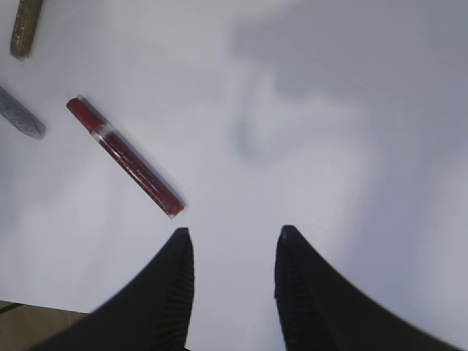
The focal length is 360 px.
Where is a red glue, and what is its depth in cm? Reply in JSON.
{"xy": [126, 156], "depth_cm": 29.7}
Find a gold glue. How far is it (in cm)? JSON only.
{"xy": [25, 25], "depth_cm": 30.2}
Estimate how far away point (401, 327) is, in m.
0.066
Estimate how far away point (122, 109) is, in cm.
30.1
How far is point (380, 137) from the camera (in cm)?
24.8
